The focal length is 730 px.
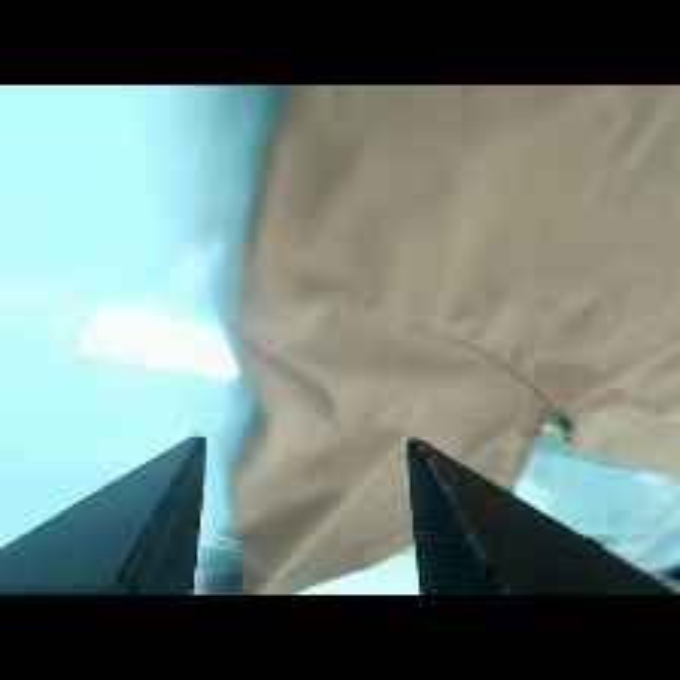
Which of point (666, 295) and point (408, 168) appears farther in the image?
point (666, 295)

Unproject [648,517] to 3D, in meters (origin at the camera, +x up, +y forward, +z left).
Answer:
(-0.133, 0.585, -0.266)

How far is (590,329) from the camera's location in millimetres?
347

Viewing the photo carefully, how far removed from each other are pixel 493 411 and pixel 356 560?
4.49 inches

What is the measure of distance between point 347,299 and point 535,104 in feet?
0.29

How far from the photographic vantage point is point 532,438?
0.40 meters

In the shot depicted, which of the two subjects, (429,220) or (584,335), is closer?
(429,220)

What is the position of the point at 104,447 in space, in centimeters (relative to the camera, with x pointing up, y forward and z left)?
(-3.4, 25.5, 7.4)

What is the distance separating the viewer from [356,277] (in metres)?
0.25

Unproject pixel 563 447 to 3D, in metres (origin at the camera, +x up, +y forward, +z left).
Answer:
(-0.056, 0.427, -0.144)

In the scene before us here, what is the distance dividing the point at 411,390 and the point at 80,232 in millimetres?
162

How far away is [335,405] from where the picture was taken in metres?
0.30

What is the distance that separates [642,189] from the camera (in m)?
0.30

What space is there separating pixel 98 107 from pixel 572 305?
0.743 ft

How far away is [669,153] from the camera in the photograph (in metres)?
0.29

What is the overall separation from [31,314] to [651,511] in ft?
1.72

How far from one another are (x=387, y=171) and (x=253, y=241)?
4.8 centimetres

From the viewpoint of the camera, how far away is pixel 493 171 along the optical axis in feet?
0.82

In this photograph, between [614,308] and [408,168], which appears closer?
[408,168]

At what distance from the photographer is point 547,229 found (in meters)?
0.28

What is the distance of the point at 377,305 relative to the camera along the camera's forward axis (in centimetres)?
26.6
